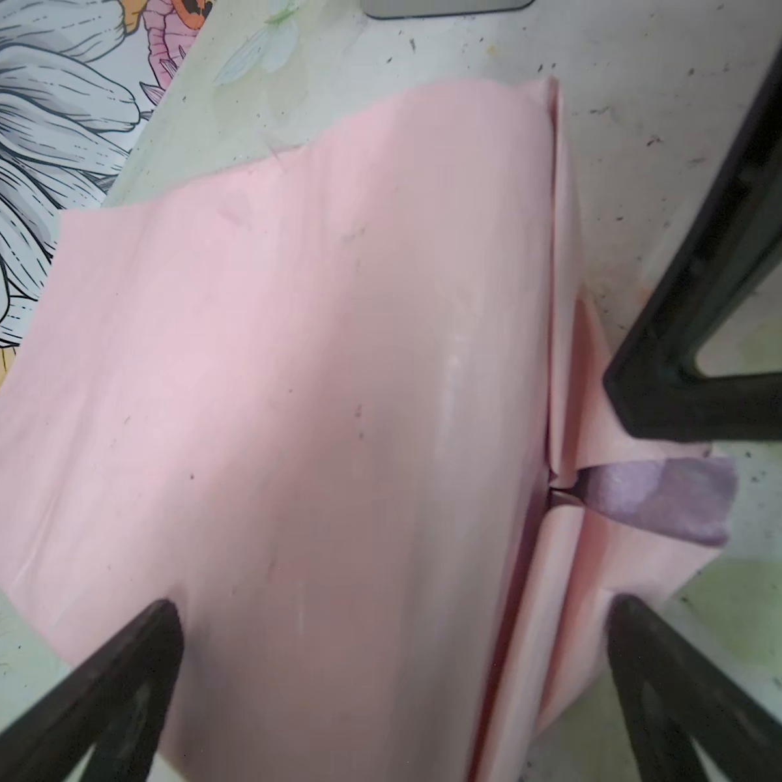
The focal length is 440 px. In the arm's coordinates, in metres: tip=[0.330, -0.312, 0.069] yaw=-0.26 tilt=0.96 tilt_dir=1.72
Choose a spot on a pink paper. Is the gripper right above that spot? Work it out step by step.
Pink paper: pixel (262, 372)
Where the gripper would land: (481, 608)
Offset right in the picture: about -0.032 m
Offset up in the picture: about 0.058 m
Picture right, in the arm's axes = (cos(yaw), sin(yaw)) = (cos(-0.26), sin(-0.26)) = (0.966, -0.257)
Picture up, in the arm's axes = (-sin(yaw), cos(yaw)) = (0.257, 0.966)
Move = offset right * picture right + offset up * picture up = -0.032 * (0.966, -0.257) + 0.058 * (0.257, 0.966) = (-0.016, 0.064) m
Goal = tip + move = (0.330, -0.312) + (-0.016, 0.064) = (0.314, -0.248) m
Length of the move = sqrt((-0.016)^2 + 0.064^2) = 0.066 m
Lined up (within 0.02 m)? 0.066 >= 0.02, so no
